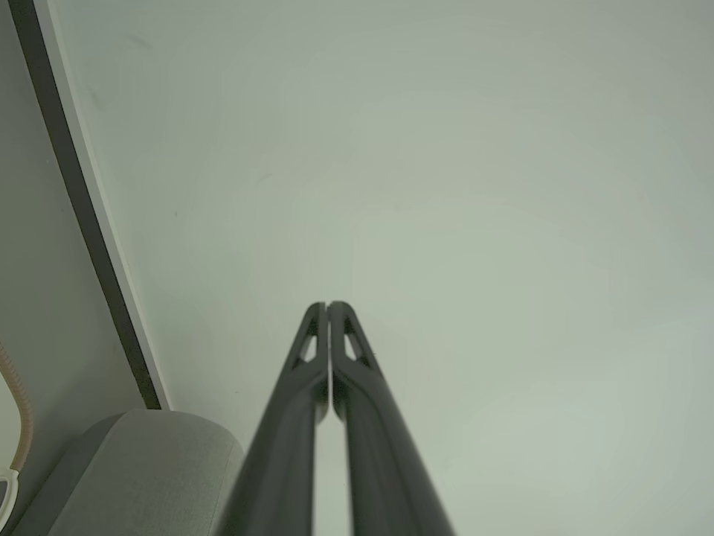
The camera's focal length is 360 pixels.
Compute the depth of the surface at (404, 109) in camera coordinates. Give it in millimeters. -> 603mm
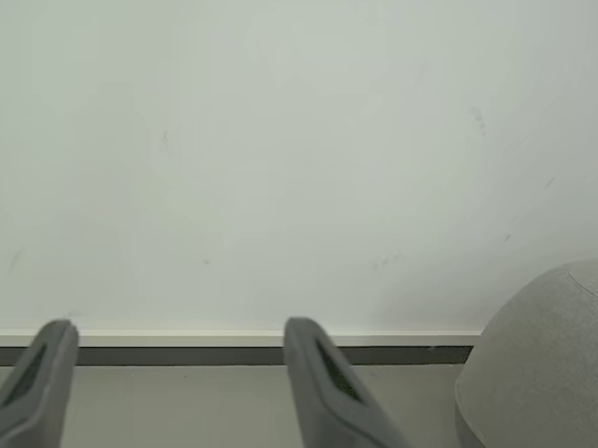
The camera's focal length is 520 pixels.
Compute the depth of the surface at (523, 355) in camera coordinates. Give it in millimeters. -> 644mm
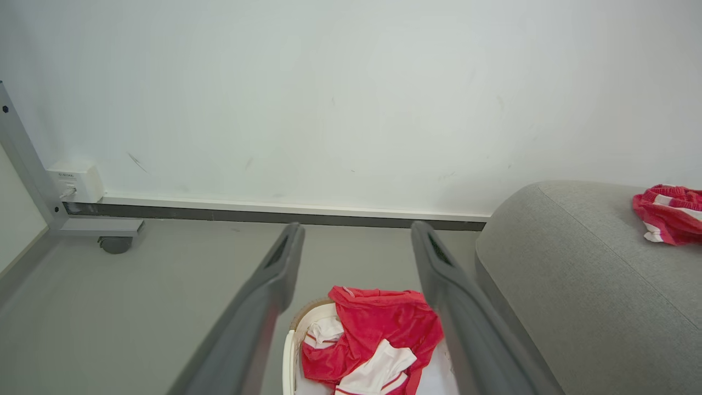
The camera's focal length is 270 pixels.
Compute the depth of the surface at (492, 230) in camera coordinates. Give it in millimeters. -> 644mm
